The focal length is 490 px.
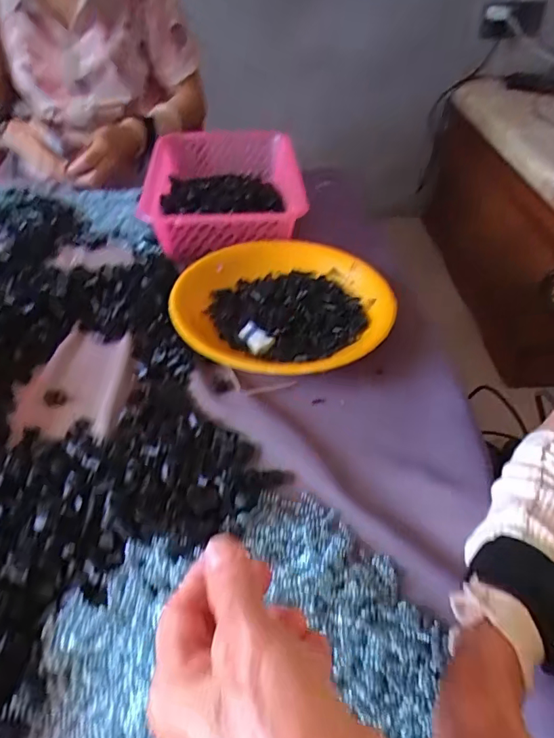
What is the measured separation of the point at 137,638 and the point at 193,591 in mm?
125

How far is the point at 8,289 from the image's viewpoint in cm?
56.8

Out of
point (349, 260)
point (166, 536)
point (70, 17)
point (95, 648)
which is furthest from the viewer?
point (70, 17)

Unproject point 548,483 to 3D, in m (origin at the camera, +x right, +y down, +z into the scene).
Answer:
(0.171, 0.072, 0.312)

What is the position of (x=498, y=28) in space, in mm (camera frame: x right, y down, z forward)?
(591, -911, 1321)

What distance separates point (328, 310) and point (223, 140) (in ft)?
1.41

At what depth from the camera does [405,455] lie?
0.45 meters

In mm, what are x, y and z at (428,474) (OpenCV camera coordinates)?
(131, 91, 429)

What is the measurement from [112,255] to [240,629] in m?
0.61

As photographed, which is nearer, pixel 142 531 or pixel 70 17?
pixel 142 531

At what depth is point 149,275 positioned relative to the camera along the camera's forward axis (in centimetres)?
59.8

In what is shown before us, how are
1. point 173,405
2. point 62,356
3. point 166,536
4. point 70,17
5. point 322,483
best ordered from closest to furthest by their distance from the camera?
point 166,536, point 322,483, point 173,405, point 62,356, point 70,17

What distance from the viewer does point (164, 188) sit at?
0.74 metres

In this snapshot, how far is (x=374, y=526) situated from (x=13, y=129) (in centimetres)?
87.8

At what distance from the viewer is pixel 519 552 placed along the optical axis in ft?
0.91

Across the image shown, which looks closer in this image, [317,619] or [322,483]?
[317,619]

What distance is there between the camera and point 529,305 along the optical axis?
106.6 centimetres

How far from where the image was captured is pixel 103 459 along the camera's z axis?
41.2 centimetres

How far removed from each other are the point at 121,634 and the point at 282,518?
5.47 inches

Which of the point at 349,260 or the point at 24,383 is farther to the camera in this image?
the point at 349,260

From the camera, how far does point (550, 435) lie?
0.33 m

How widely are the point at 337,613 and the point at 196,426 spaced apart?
0.651 feet

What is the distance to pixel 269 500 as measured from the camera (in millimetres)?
404
